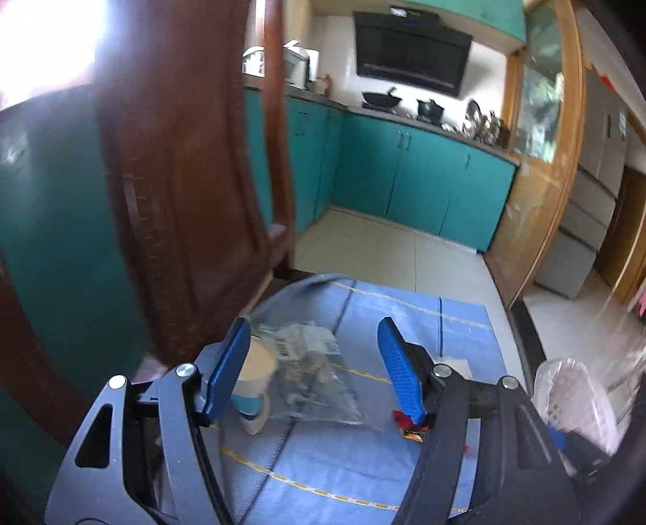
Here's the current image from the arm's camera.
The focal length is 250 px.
Given the surface at (198, 403) and the surface at (452, 84), return the one closer to the camera.
a) the surface at (198, 403)
b) the surface at (452, 84)
-> a
How far does the camera sit from the surface at (483, 89)?
a) 135 centimeters
b) 254 centimeters
c) 72 centimeters
-> a
depth of the surface at (466, 269)
a) 95 centimeters
b) 140 centimeters
-> b
At what distance from the camera does the surface at (412, 93) appear?
a) 160 centimeters
b) 90 centimeters
-> a
The surface at (421, 217) is how far from the camera?
a) 545 centimeters
b) 299 centimeters
c) 994 centimeters
d) 164 centimeters
-> d
Where along the depth axis is the surface at (491, 270), counting from the camera?
a) 90 centimeters
b) 58 centimeters
c) 220 centimeters
d) 141 centimeters
-> d
